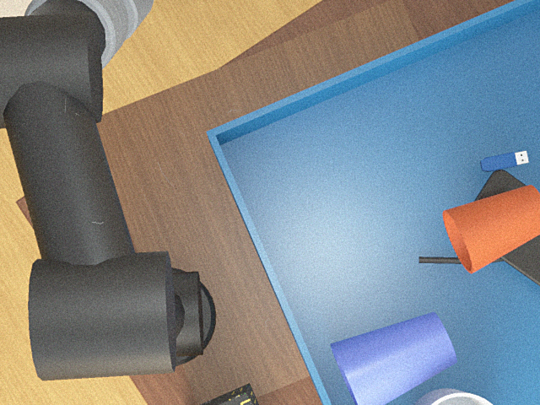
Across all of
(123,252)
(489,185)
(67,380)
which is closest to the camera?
(123,252)

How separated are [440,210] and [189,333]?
32.2cm

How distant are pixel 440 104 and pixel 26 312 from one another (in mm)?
984

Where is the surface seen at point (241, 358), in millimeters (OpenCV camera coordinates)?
(-29, 157, 1255)

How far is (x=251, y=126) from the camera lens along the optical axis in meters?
1.245

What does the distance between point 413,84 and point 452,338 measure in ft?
0.863

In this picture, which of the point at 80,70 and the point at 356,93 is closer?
the point at 80,70

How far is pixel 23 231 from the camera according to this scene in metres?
2.042

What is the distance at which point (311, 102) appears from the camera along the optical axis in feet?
4.114

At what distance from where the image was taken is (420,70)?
4.208ft

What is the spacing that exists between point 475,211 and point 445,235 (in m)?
0.096

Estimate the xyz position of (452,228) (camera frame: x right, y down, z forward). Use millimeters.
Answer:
(179, 25, 1221)

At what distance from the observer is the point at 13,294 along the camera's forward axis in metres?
2.031

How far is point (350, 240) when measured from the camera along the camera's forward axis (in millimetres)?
1264

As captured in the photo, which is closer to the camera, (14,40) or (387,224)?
(14,40)

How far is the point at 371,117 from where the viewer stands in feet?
4.191

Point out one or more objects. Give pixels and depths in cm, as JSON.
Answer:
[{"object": "USB stick", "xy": [504, 161], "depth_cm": 123.3}]

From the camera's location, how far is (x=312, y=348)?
1253 millimetres
